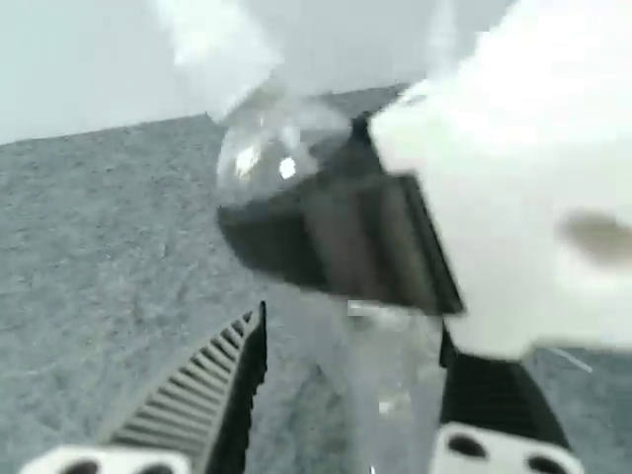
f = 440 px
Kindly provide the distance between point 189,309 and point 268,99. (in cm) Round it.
17 centimeters
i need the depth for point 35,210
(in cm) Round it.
32 centimeters
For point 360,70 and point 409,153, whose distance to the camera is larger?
point 360,70
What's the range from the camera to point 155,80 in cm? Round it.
39 centimeters
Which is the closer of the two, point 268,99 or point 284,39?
point 268,99
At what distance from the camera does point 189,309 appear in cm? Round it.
26 centimeters
